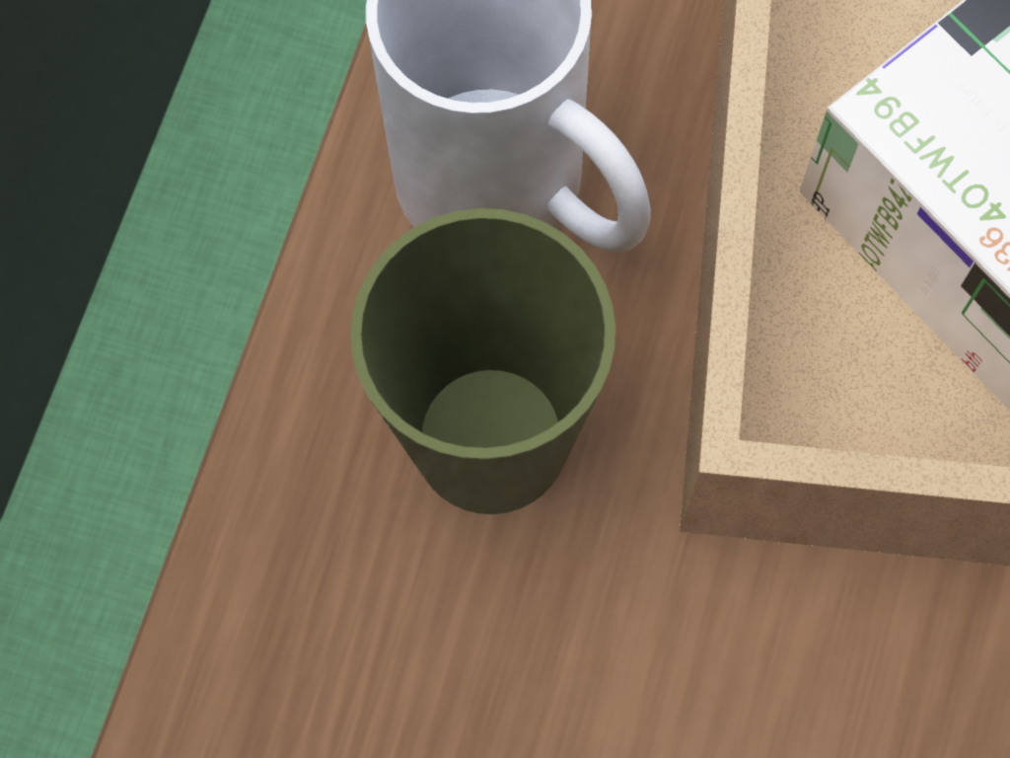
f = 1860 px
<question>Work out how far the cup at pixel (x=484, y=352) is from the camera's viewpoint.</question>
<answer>I'd say 24.1 inches.</answer>
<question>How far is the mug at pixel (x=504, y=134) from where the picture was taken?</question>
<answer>Approximately 21.7 inches.</answer>
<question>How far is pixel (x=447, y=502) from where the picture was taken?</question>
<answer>It's about 24.2 inches away.</answer>
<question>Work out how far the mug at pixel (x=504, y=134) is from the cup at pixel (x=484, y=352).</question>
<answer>roughly 3.5 inches</answer>
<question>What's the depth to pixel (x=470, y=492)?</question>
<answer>22.5 inches, roughly.</answer>
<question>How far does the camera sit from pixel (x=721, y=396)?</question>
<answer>Its depth is about 21.5 inches.</answer>
